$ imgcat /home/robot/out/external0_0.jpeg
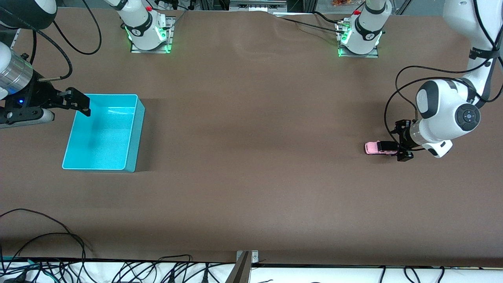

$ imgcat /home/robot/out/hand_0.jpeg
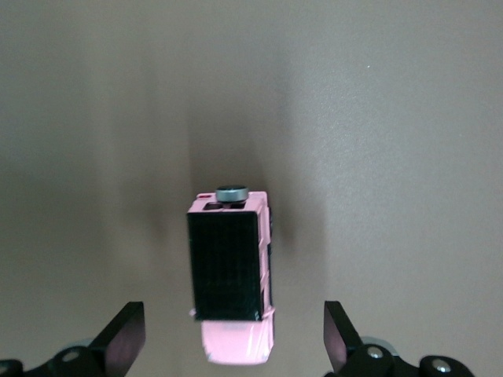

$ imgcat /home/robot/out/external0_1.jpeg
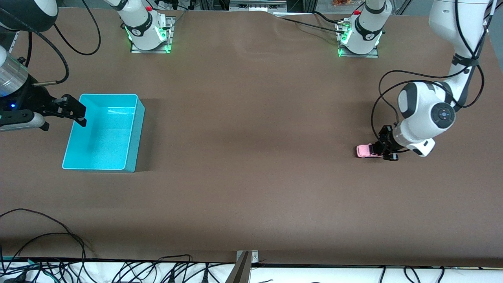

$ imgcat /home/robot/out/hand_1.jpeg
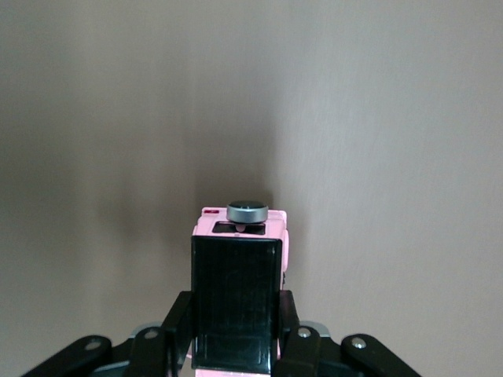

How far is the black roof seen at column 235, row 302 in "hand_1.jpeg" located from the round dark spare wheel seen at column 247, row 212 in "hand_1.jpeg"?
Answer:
approx. 42 mm
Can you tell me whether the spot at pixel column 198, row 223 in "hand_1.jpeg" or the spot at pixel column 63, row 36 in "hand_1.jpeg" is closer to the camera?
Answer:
the spot at pixel column 198, row 223 in "hand_1.jpeg"
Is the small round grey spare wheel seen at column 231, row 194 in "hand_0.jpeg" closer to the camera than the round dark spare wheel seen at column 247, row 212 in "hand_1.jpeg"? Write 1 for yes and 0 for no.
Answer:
0
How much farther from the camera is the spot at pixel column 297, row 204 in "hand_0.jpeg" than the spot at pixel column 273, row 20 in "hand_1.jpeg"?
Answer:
37 mm
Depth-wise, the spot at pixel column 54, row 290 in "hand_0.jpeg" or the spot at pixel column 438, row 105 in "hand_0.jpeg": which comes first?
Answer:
the spot at pixel column 438, row 105 in "hand_0.jpeg"
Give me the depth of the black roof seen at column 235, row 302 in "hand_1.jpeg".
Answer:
approx. 138 mm
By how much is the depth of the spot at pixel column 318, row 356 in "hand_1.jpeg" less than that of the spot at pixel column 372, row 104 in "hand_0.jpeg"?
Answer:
106 mm
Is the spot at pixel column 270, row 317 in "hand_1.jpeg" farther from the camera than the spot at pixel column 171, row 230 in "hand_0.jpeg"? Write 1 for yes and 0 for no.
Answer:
0
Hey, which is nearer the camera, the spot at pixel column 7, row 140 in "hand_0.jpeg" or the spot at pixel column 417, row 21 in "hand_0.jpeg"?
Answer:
the spot at pixel column 417, row 21 in "hand_0.jpeg"
